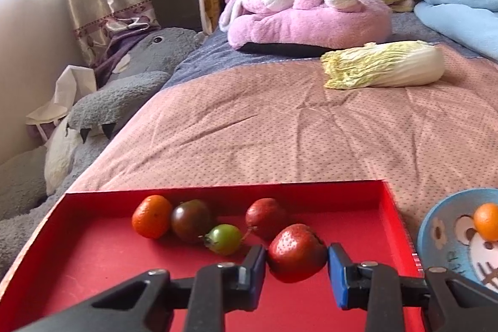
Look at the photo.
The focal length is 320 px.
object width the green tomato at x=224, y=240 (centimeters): 2.8
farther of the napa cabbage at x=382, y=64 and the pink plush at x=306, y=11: pink plush
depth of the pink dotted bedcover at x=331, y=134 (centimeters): 38.8
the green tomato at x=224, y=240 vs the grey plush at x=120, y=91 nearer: green tomato
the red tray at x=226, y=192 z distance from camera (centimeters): 27.9
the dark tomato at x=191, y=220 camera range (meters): 0.249
